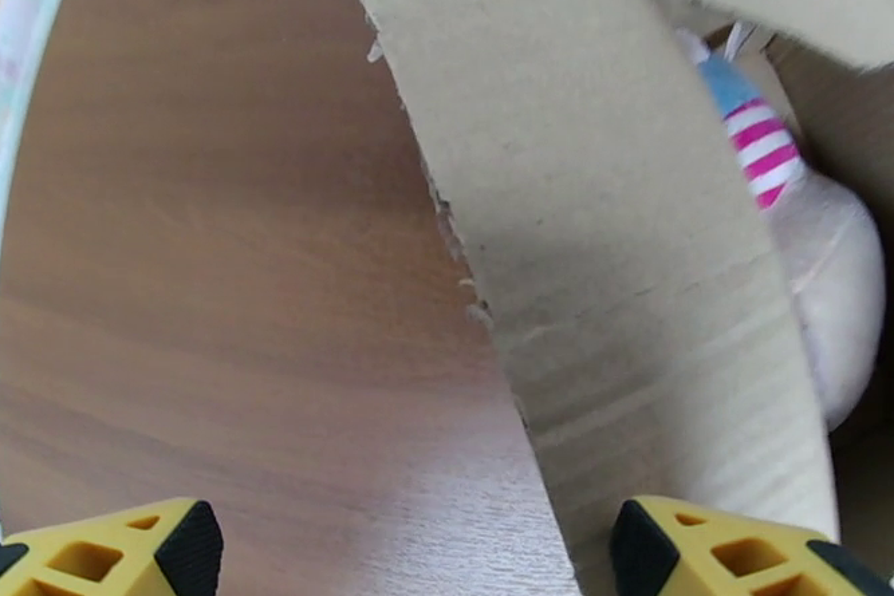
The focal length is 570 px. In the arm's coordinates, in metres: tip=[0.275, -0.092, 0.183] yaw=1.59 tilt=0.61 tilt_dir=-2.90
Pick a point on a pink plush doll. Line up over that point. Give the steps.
Pink plush doll: at (835, 287)
Where the gripper would land: (482, 390)
Error right in the image ≈ 0.131 m
Error up in the image ≈ 0.041 m
Image right, in the arm's axes = (cos(yaw), sin(yaw)) = (cos(1.59), sin(1.59)) = (-0.019, 1.000)
Image up, in the arm's axes = (-sin(yaw), cos(yaw)) = (-1.000, -0.019)
Move = error right × image right + error up × image up = 0.131 × (-0.019, 1.000) + 0.041 × (-1.000, -0.019) = (-0.043, 0.130) m
New position = tip + move = (0.275, -0.092) + (-0.043, 0.130) = (0.232, 0.038) m
Length of the move = √((-0.043)² + 0.130²) = 0.137 m
Lined up before the move (within 0.02 m)? 0.137 ≥ 0.02, so no
